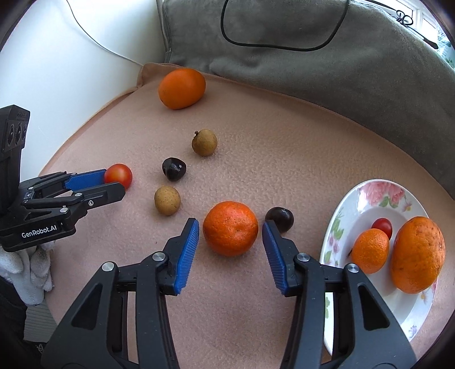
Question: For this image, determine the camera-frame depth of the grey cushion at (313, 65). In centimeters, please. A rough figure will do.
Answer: roughly 17 cm

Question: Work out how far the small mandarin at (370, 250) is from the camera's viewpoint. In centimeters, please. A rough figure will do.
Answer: roughly 9 cm

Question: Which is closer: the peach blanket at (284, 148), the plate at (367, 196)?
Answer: the plate

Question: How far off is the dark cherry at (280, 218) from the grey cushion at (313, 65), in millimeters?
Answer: roughly 191 mm

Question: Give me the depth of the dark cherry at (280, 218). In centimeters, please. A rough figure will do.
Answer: roughly 13 cm

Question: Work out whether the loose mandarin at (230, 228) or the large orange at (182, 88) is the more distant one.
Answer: the large orange

